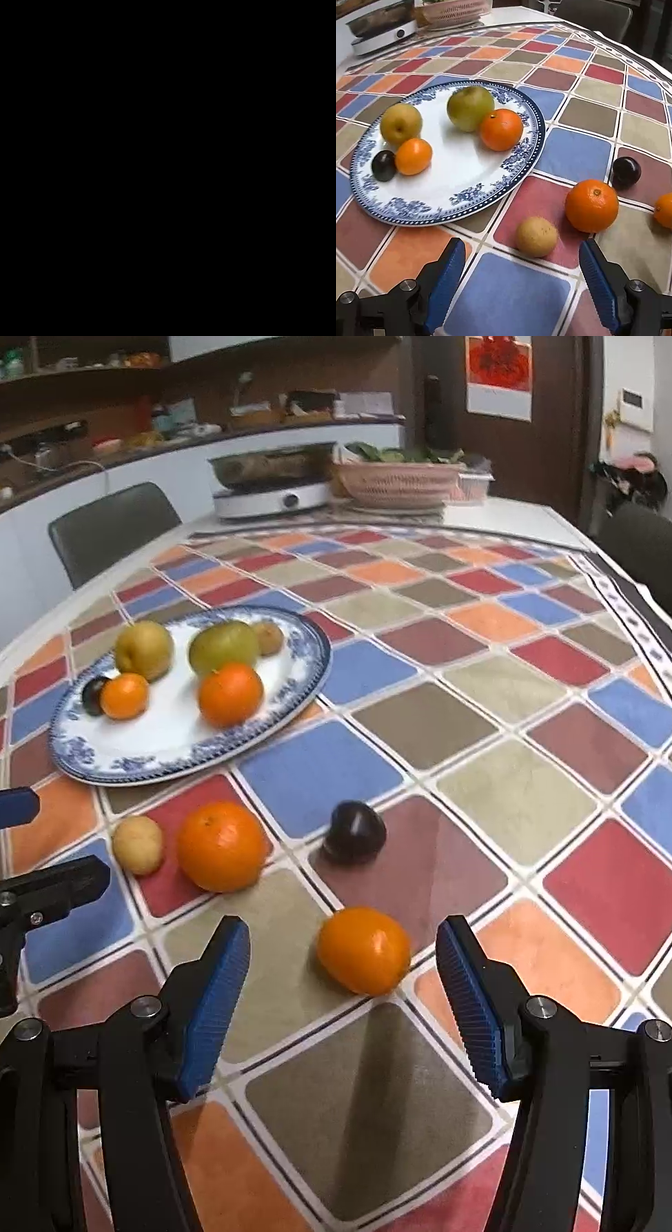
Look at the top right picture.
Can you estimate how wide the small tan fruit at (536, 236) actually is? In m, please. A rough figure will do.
0.03 m
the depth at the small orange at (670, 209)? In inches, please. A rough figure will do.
6 in
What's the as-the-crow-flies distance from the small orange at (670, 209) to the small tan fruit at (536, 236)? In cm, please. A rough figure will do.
11 cm
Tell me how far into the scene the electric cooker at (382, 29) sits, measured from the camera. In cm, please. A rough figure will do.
47 cm
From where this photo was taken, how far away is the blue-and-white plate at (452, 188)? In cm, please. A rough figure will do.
18 cm
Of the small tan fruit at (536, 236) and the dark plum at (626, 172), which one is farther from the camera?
the dark plum
